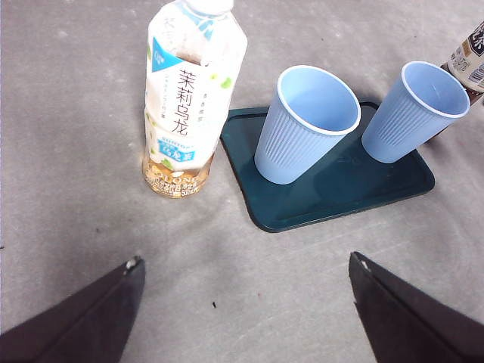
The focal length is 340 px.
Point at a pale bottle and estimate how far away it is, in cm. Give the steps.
Position in the image: (188, 97)
Edge pixels: (145, 96), (231, 100)
Size in the image = sqrt((231 - 145)^2 + (100 - 96)^2) = 86 px
Actual size: about 6.3 cm
Depth = focal length * actual size / size in the image = 340 * 6.3 / 86 = 24.9 cm
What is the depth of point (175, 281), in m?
0.31
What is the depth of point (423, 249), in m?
0.41
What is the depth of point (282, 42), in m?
0.55
